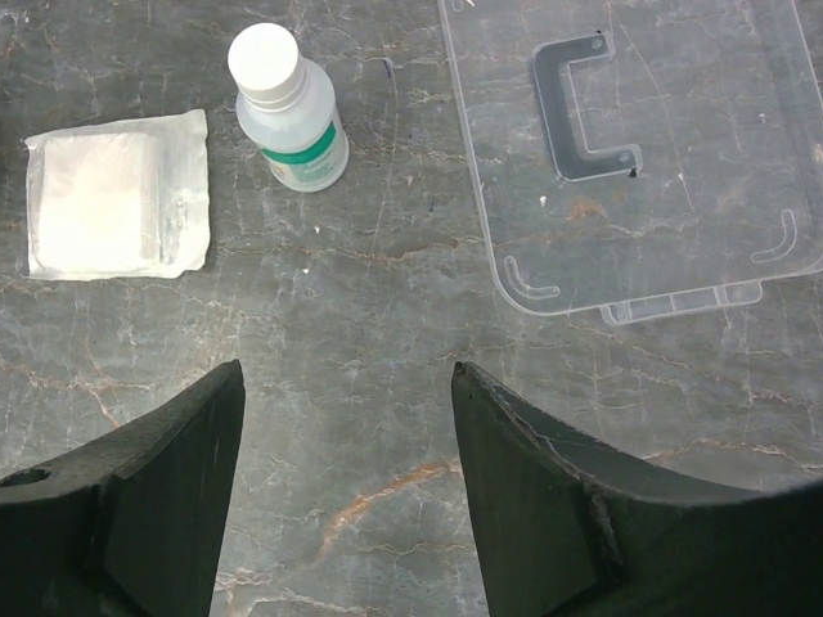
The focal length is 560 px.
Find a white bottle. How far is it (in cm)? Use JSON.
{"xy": [288, 118], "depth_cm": 23.8}
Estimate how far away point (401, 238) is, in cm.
30.3
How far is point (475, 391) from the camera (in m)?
0.120
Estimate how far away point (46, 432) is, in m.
0.311
